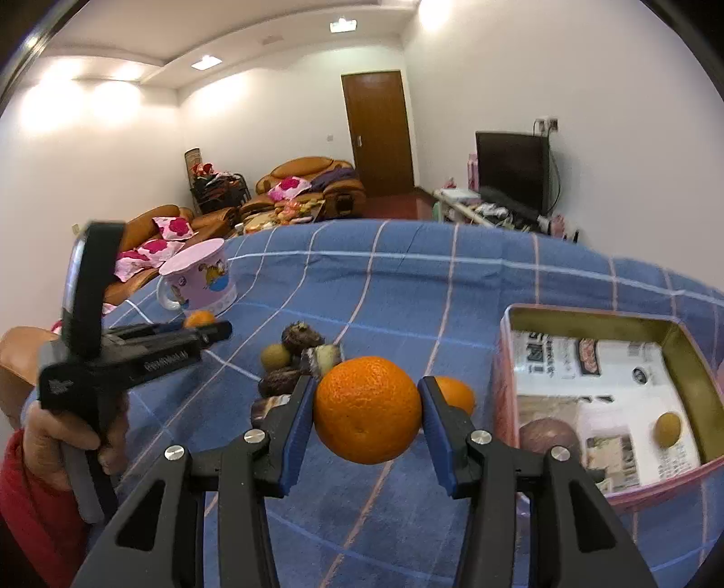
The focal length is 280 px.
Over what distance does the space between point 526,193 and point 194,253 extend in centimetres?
161.2

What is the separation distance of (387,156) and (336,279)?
4.218 metres

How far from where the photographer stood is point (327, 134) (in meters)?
3.516

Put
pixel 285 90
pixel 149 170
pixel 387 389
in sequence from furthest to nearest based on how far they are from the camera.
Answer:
pixel 285 90 → pixel 149 170 → pixel 387 389

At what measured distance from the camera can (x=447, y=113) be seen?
231.0 centimetres

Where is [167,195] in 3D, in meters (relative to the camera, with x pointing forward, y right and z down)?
(2.985, -2.824, -1.669)

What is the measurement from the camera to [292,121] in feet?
10.929

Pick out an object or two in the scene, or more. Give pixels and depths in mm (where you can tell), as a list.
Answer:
- smaller orange [454,394]: 160 mm
- small yellow-green fruit [668,428]
- pink tin box [678,330]
- purple fruit [546,437]: 100 mm

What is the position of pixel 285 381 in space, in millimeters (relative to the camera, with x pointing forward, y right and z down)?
(187, -56, 49)

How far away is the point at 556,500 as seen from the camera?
0.044 meters

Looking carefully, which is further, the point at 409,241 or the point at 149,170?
the point at 149,170

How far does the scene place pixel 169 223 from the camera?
7.919 ft

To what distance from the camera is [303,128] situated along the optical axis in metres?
3.415

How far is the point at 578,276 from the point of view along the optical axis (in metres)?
0.213

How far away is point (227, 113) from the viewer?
307.8cm

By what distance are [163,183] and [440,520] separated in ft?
14.596

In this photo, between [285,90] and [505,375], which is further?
[285,90]

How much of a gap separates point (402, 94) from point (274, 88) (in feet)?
6.340
